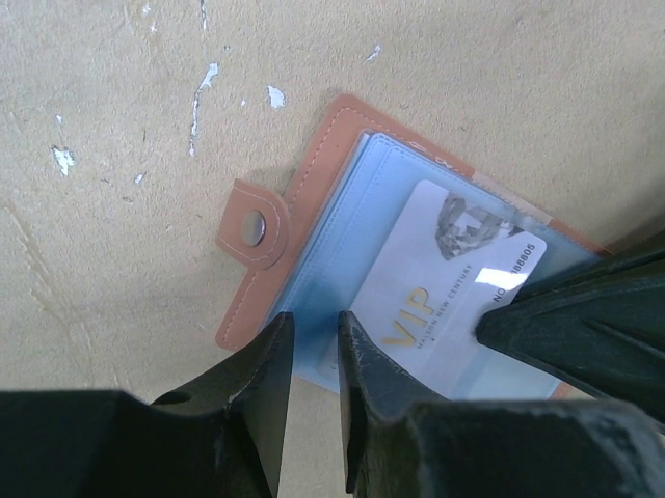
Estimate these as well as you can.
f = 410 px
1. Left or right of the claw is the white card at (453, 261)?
right
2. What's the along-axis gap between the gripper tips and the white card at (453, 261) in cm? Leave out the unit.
1.8
